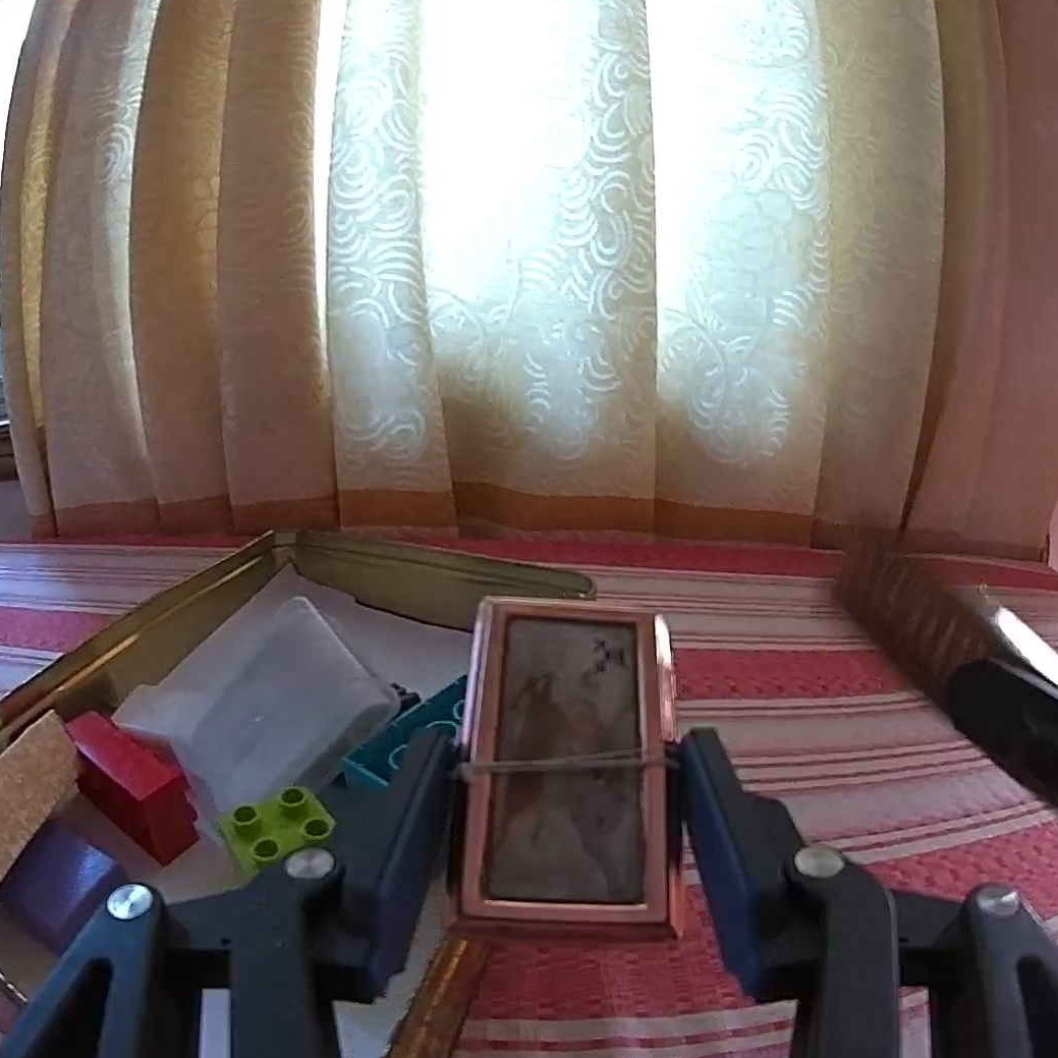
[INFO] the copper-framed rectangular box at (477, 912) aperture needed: 3.8 centimetres
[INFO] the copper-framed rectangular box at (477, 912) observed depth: 9.4 centimetres
